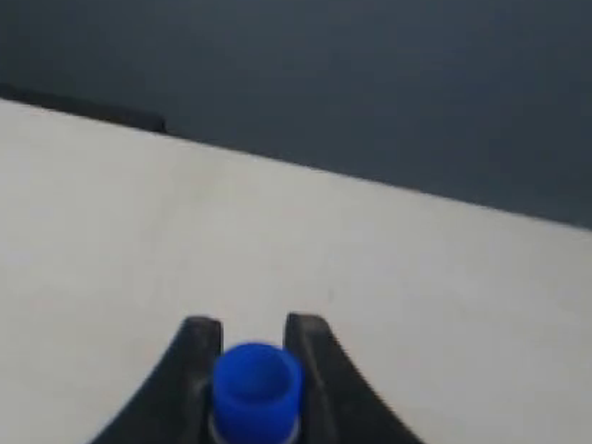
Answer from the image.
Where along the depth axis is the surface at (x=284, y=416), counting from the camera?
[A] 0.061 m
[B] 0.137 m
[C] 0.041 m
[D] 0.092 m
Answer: D
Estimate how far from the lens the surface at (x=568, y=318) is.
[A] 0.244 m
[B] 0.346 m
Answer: B
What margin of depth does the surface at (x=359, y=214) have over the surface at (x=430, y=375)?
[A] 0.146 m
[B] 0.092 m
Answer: B
